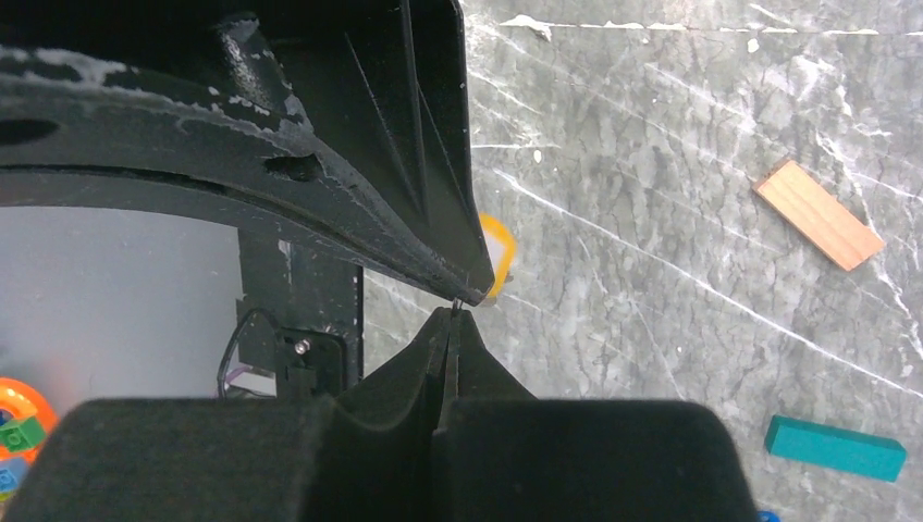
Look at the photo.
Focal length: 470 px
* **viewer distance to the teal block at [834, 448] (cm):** 31.6
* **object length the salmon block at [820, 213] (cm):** 7.7
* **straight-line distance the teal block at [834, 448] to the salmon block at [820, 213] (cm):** 16.3
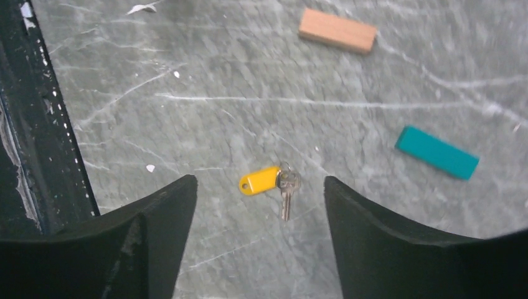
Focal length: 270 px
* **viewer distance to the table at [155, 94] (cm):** 29.7
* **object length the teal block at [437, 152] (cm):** 7.9
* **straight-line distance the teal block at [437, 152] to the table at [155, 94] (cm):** 29.9
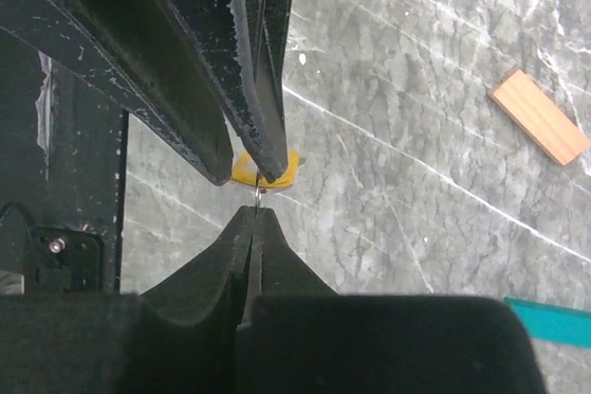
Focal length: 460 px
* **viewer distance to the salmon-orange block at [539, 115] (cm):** 32.2
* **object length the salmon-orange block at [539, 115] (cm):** 7.8
